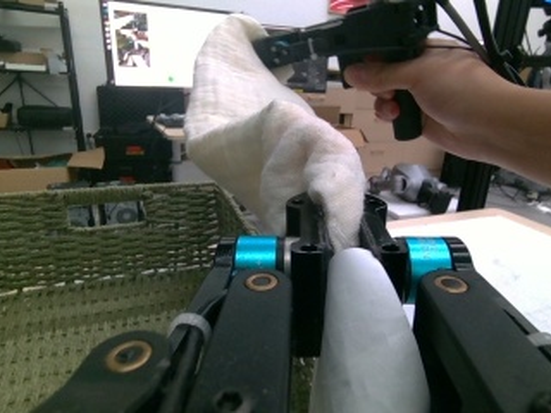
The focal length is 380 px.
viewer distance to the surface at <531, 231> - 67 cm
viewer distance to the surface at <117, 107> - 288 cm
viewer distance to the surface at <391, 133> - 324 cm
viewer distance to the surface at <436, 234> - 64 cm
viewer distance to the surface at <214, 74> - 28 cm
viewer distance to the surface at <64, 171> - 234 cm
